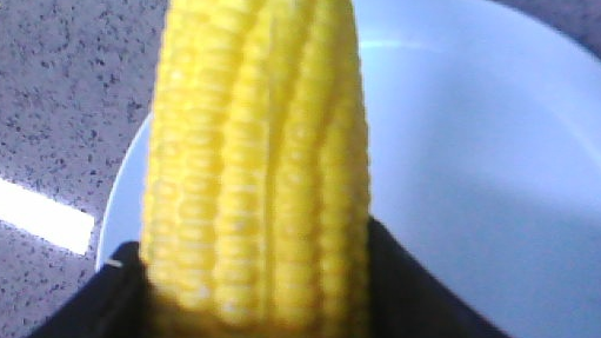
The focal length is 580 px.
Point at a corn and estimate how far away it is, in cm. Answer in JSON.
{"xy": [256, 196], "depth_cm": 9.3}
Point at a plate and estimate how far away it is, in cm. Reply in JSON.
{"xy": [498, 120], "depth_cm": 17.4}
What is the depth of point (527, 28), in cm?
16.4
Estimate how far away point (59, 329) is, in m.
0.082
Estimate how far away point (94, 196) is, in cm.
25.1
